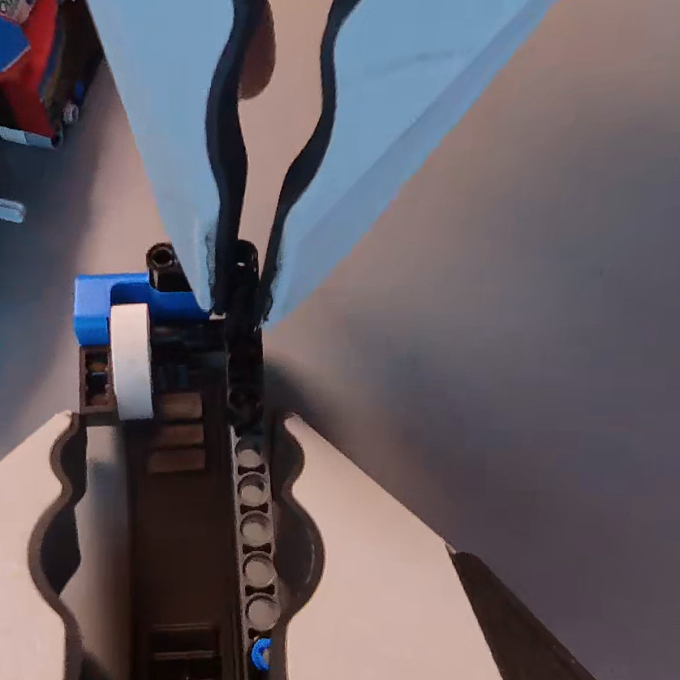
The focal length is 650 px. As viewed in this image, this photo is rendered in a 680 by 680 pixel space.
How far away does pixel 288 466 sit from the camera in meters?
0.118

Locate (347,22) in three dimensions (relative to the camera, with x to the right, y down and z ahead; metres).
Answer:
(-0.001, -0.037, 0.093)

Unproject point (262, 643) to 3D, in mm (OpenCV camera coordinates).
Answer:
(-15, 59, 117)

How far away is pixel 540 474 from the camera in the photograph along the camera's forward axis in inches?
6.26

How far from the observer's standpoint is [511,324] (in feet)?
0.574

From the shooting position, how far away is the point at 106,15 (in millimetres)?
93

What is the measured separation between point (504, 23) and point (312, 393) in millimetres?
87

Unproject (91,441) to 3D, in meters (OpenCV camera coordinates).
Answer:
(-0.061, 0.025, 0.149)

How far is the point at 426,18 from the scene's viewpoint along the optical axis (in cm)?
9.3

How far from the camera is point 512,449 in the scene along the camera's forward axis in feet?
0.527

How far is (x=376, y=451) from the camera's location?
157 mm

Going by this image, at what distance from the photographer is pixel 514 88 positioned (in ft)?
0.675

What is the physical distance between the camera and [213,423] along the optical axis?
147 millimetres
